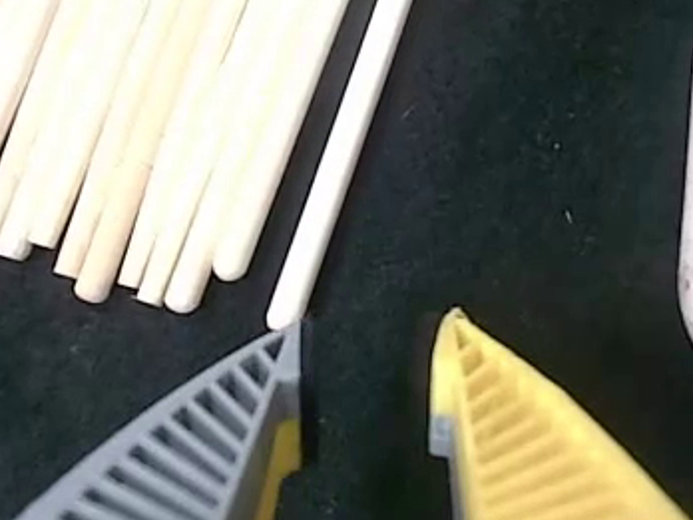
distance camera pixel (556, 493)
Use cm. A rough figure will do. I'd estimate 10 cm.
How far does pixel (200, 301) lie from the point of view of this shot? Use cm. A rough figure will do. That's 15 cm.
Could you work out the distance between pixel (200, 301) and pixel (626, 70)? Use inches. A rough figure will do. Around 3 in, point to point.
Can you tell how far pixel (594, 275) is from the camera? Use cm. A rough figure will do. Looks like 15 cm.
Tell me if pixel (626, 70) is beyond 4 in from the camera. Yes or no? yes
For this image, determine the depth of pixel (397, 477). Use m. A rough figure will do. The camera is 0.15 m from pixel (397, 477).
